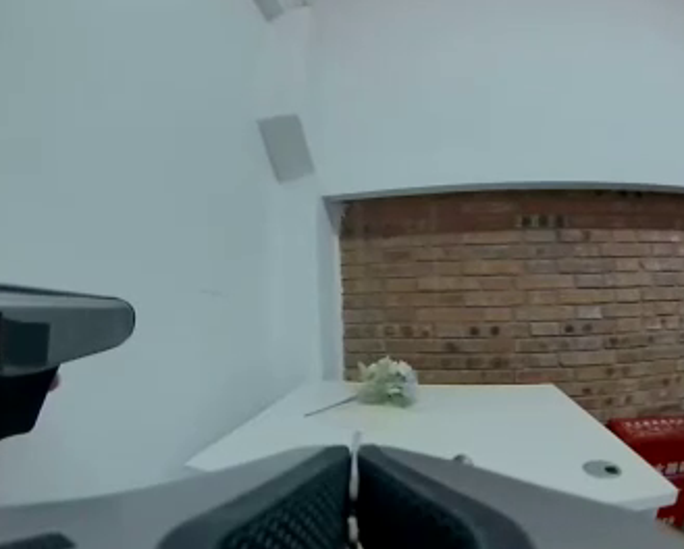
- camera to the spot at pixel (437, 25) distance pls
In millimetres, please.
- 1089 millimetres
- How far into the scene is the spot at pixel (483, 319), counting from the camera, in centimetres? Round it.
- 111 centimetres
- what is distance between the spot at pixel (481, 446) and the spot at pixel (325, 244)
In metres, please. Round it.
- 0.84 metres
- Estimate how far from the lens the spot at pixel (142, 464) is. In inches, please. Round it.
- 19 inches
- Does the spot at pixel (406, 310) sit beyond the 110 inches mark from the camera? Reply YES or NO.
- NO
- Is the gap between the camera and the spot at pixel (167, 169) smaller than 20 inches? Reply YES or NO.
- NO
